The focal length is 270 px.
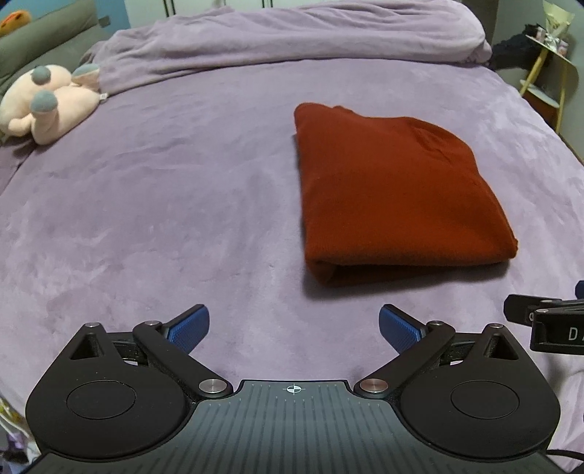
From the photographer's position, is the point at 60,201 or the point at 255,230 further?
the point at 60,201

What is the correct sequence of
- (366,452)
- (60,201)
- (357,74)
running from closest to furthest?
1. (366,452)
2. (60,201)
3. (357,74)

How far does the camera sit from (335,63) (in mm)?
606

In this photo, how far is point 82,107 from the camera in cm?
58.1

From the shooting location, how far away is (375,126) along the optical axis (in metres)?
0.330

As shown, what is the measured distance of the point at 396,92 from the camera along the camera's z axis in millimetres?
492

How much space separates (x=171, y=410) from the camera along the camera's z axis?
50 mm

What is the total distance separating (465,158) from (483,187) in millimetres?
58

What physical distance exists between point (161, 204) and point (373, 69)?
596mm

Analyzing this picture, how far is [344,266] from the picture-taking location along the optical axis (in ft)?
0.795

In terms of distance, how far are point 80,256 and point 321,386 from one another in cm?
37.0

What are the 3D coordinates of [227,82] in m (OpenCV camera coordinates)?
(-0.161, -0.393, 0.578)

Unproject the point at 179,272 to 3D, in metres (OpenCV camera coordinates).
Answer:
(-0.118, 0.032, 0.269)

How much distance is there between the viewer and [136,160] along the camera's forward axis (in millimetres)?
407

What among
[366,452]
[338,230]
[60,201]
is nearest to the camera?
[366,452]

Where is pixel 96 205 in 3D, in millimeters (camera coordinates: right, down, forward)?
(-309, -58, 349)

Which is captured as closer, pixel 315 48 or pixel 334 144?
pixel 334 144

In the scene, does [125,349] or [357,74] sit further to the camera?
[357,74]

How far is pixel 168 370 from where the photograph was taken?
6.8 centimetres

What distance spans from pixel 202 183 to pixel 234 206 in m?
0.073

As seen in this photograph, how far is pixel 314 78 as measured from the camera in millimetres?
549

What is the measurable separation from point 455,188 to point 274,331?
0.228m

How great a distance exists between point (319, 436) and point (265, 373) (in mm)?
170
